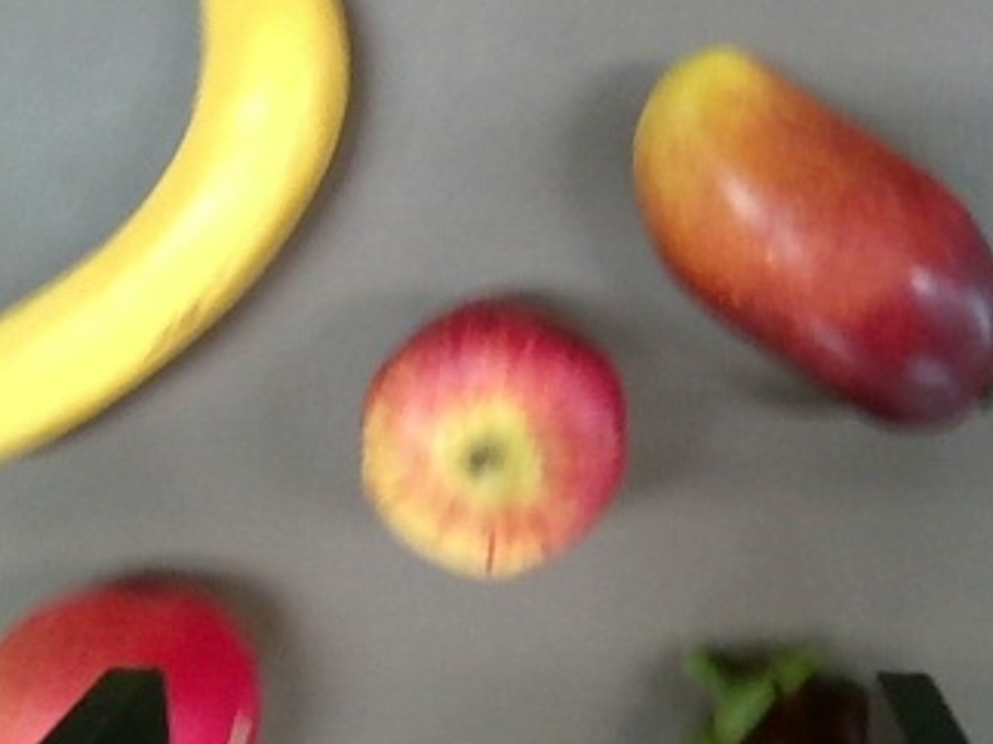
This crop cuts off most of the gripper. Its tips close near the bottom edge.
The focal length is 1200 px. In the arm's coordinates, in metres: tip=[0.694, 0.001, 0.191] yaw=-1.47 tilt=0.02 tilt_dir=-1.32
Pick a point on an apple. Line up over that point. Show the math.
Apple: at (493, 441)
Where the gripper would land: (544, 489)
Gap right in the image ≈ -0.013 m
Gap up in the image ≈ 0.012 m
Image right, in the arm's axes = (cos(yaw), sin(yaw)) = (cos(-1.47), sin(-1.47)) = (0.101, -0.995)
Image up, in the arm's axes = (-sin(yaw), cos(yaw)) = (0.995, 0.101)
Move = gap right · image right + gap up · image up = -0.013 · (0.101, -0.995) + 0.012 · (0.995, 0.101) = (0.011, 0.014) m
Target = tip + move = (0.694, 0.001) + (0.011, 0.014) = (0.705, 0.015) m
Distance to move = √(0.011² + 0.014²) = 0.018 m
Lined up already (within 0.02 m)? 0.018 < 0.02, so yes
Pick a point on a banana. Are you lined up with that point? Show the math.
Banana: at (41, 367)
Where the gripper would land: (544, 489)
Gap right in the image ≈ -0.138 m
Gap up in the image ≈ 0.028 m
Image right, in the arm's axes = (cos(yaw), sin(yaw)) = (cos(-1.47), sin(-1.47)) = (0.101, -0.995)
Image up, in the arm's axes = (-sin(yaw), cos(yaw)) = (0.995, 0.101)
Move = gap right · image right + gap up · image up = -0.138 · (0.101, -0.995) + 0.028 · (0.995, 0.101) = (0.014, 0.140) m
Target = tip + move = (0.694, 0.001) + (0.014, 0.140) = (0.708, 0.141) m
Distance to move = √(0.014² + 0.140²) = 0.141 m
Lined up (within 0.02 m)? 0.141 ≥ 0.02, so no
